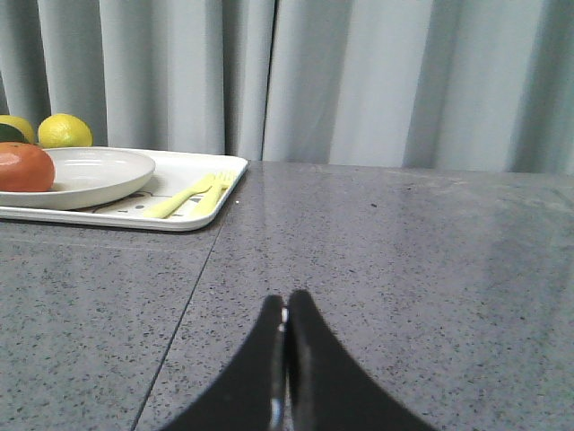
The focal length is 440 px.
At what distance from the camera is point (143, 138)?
0.732m

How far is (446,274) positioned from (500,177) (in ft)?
1.233

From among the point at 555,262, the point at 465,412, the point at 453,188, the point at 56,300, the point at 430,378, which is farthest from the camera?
the point at 453,188

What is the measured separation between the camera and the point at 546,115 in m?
0.714

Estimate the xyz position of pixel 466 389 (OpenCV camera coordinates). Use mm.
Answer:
(101, 102, 247)

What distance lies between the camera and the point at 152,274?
348mm

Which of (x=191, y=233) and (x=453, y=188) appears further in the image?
(x=453, y=188)

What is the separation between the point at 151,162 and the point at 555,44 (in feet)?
2.024

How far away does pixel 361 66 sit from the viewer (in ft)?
2.249

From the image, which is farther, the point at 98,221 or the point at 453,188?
the point at 453,188

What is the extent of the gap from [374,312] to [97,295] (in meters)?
0.197

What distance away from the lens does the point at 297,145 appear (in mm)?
724

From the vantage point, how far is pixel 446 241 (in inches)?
17.25

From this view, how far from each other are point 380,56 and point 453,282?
42.4 cm

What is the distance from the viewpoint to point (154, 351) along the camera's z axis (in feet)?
0.866

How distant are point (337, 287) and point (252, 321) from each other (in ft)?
0.260

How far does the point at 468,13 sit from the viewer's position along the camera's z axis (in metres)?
0.667

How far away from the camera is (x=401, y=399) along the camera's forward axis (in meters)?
0.237

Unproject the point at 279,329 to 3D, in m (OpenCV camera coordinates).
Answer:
(-0.001, 0.026, 0.092)

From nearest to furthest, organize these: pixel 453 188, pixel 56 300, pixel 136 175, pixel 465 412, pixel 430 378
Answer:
pixel 465 412 → pixel 430 378 → pixel 56 300 → pixel 136 175 → pixel 453 188

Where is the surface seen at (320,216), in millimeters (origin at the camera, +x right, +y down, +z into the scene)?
(40, 13, 486)

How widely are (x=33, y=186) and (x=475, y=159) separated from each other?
63.4 cm

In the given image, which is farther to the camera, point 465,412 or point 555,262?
point 555,262
